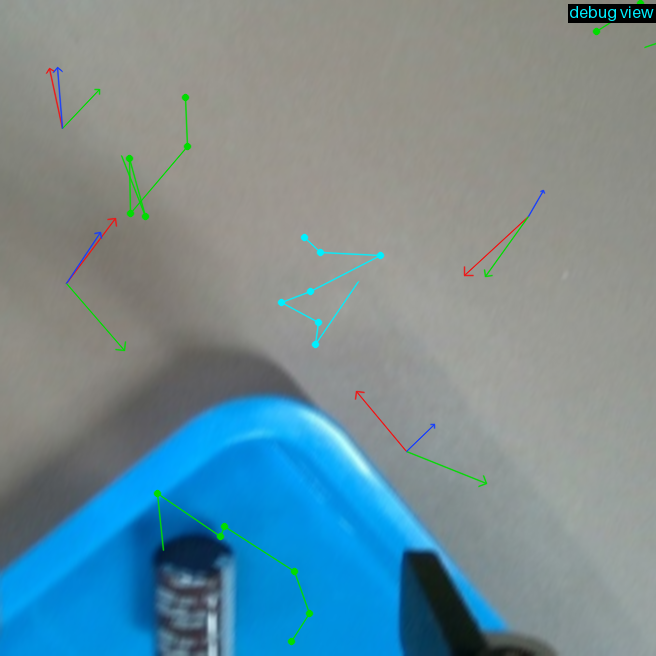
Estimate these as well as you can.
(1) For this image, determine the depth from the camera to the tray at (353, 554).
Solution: It's 26.9 cm away.
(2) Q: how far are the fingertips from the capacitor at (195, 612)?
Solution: It measures 7.8 cm.
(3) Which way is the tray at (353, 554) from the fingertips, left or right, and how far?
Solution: Estimate: 5.4 cm right.
